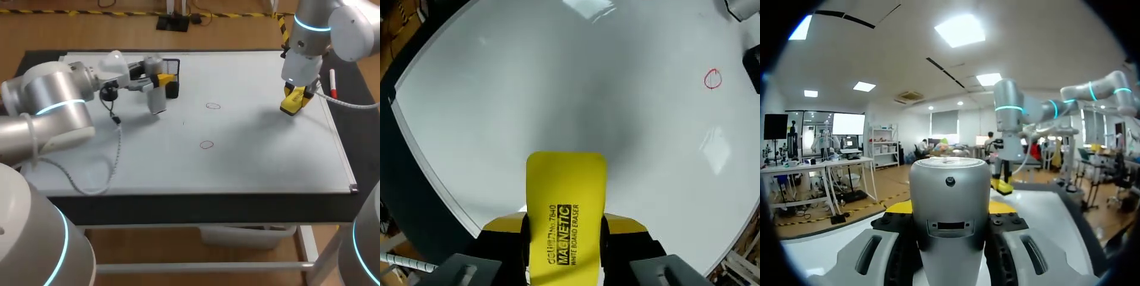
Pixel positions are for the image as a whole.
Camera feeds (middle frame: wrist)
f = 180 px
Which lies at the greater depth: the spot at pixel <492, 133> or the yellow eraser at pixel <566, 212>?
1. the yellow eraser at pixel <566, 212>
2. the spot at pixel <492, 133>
2. the spot at pixel <492, 133>

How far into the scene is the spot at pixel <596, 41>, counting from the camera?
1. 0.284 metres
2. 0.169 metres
2. 0.169 metres

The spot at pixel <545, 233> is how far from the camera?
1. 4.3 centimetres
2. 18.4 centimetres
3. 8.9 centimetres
3. 8.9 centimetres

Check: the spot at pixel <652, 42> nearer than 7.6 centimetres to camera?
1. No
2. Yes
1. No

